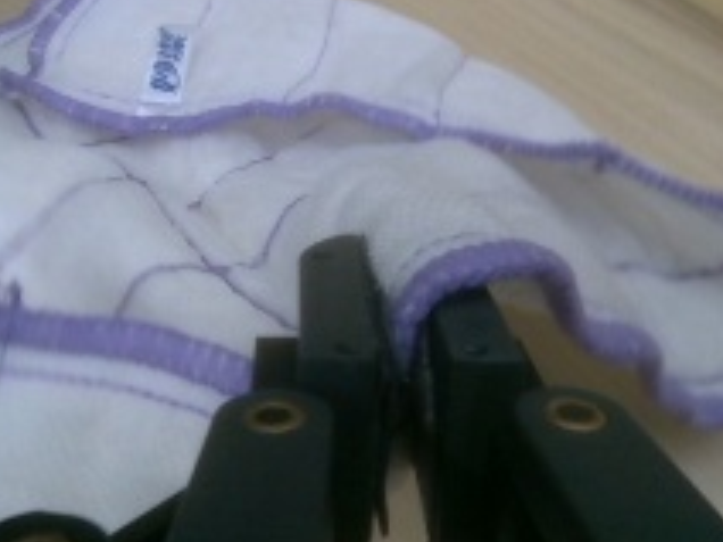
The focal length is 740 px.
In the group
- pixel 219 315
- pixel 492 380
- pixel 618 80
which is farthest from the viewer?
pixel 618 80

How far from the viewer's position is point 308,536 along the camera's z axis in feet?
0.186

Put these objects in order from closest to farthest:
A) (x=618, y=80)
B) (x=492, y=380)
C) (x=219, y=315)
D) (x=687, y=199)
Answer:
(x=492, y=380), (x=219, y=315), (x=687, y=199), (x=618, y=80)

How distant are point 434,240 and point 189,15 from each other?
18.3cm

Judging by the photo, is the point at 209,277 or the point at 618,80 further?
the point at 618,80

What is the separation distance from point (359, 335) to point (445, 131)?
14.9 cm

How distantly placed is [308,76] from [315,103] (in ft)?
0.038

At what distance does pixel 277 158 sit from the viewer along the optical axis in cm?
22.3

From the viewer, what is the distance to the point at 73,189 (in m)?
0.208

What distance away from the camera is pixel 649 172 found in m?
0.215

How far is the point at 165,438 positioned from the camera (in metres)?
0.173

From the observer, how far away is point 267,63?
23.8 centimetres

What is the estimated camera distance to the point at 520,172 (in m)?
0.215

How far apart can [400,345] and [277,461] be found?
3.0 centimetres

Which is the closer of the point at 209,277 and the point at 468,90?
the point at 209,277

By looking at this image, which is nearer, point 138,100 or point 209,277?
point 209,277

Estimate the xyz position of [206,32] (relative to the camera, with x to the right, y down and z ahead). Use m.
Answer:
(-0.053, -0.082, 0.247)

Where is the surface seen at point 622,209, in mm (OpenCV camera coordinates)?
(72, -17, 211)

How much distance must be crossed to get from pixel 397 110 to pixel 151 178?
7.8 cm

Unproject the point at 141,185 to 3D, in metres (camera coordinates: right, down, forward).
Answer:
(-0.065, -0.025, 0.214)

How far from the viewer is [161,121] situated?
0.229 meters

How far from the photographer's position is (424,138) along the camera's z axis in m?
0.222

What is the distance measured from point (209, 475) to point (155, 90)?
0.643ft
